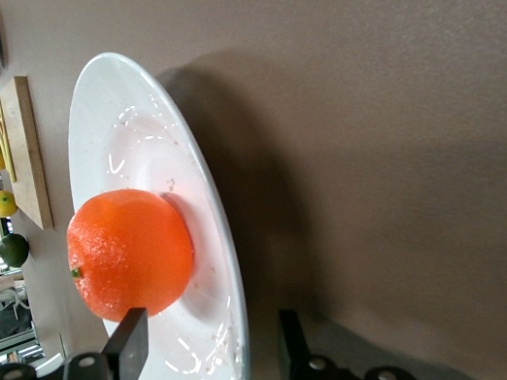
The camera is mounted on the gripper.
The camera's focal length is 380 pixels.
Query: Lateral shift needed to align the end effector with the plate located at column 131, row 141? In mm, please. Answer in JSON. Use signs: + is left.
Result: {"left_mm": 57}
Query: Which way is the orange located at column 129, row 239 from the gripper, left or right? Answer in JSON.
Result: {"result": "left"}
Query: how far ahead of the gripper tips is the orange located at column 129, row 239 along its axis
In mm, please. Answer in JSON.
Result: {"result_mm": 27}
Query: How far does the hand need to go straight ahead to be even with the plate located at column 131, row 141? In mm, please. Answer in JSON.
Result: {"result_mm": 90}
